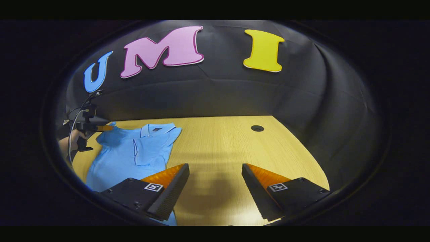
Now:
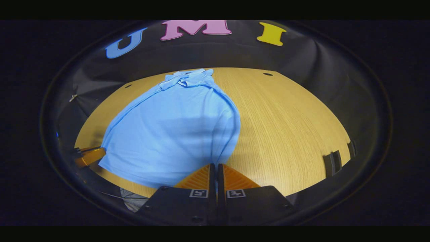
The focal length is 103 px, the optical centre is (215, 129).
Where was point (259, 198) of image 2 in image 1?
on the gripper
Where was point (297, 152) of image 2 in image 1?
out of view
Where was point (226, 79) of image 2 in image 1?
[183, 157]
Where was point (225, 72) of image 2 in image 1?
[194, 132]
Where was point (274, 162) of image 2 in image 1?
out of view
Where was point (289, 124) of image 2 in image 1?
out of view
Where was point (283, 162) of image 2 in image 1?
out of view
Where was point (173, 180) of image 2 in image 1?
out of view
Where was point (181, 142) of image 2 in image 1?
out of view
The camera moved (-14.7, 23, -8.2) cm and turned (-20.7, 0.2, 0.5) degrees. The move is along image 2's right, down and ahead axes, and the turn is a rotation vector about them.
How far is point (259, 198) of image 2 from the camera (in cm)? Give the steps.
Same point in image 1: it moves with the camera, so can't triangulate
Estimated depth ≈ 5.3 cm
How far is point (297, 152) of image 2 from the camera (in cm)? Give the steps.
Same point in image 1: out of view, so can't triangulate
Estimated depth ≈ 15.0 cm
